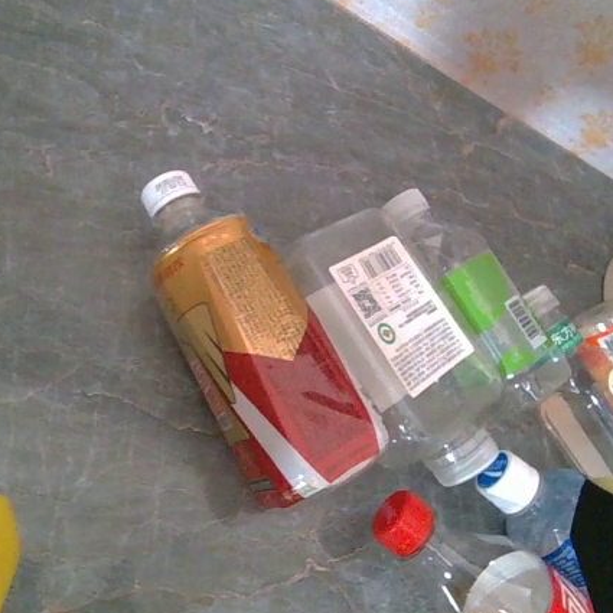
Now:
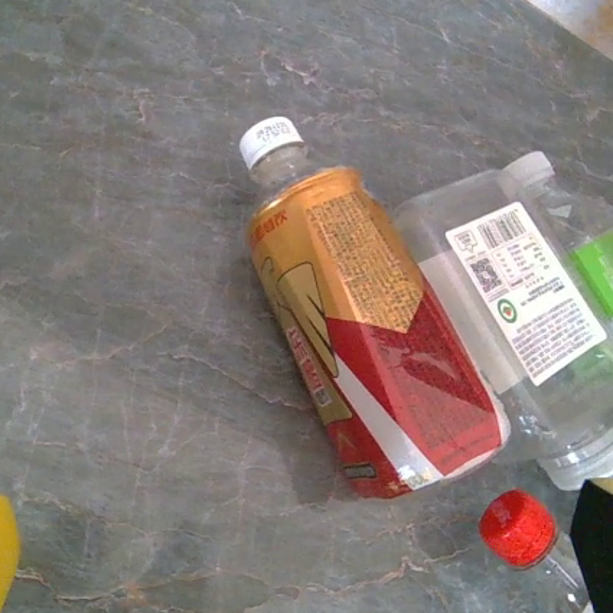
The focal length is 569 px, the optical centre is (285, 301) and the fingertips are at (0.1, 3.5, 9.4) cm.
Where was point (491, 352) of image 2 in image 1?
[372, 371]
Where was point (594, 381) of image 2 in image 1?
[465, 389]
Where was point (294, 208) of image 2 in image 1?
[190, 255]
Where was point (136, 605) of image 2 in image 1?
out of view
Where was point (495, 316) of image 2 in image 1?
[375, 339]
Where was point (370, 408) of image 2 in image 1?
[264, 429]
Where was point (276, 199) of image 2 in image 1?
[174, 247]
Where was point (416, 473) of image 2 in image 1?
[306, 483]
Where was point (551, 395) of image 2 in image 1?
[427, 405]
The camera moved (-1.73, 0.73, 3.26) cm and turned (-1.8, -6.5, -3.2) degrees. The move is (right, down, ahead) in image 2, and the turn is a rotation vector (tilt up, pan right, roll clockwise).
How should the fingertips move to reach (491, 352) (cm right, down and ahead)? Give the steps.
In image 1: (372, 371)
Lens distortion: small
Corrected for the turn = (372, 371) rotated by (1.8, 6.5, 3.2) degrees = (435, 361)
Parallax in x = 435 − 491 = -56 px
Pixels from centre = 435 − 285 = 150 px
Depth = (focal length × move right − pixels from centre × move ahead) ÷ parallax = (569 × (-1.73) − 150 × 3.26) ÷ (-56) = (-984.37 − 489) ÷ (-56) = -1473.37 ÷ (-56) = 26.3 cm
Right of the camera = (x − centre x) × depth ÷ focal length = (491 − 285) × 26.3 ÷ 569 = 9.5 cm
Down from the camera = (y − centre y) × depth ÷ focal length = (352 − 301) × 26.3 ÷ 569 = 2.4 cm
Offset = (right, down, depth) − fingertips = (9.5, 2.4, 26.3) − (0.1, 3.5, 9.4) = (9.4, -1.1, 16.9) cm
Would closing now pinch that exact spot? no
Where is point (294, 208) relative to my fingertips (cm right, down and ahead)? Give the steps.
In image 1: (190, 255)
Lens distortion: small
Corrected for the turn = (190, 255) rotated by (1.8, 6.5, 3.2) degrees = (258, 234)
Parallax in x = 258 − 294 = -36 px
Pixels from centre = 258 − 285 = -27 px
Depth = (focal length × move right − pixels from centre × move ahead) ÷ parallax = (569 × (-1.73) − (-27) × 3.26) ÷ (-36) = (-984.37 − (-88.02)) ÷ (-36) = -896.35 ÷ (-36) = 24.9 cm
Right of the camera = (x − centre x) × depth ÷ focal length = (294 − 285) × 24.9 ÷ 569 = 0.4 cm
Down from the camera = (y − centre y) × depth ÷ focal length = (208 − 301) × 24.9 ÷ 569 = -4.1 cm
Offset = (right, down, depth) − fingertips = (0.4, -4.1, 24.9) − (0.1, 3.5, 9.4) = (0.3, -7.6, 15.5) cm
Would closing now pinch that exact spot? no
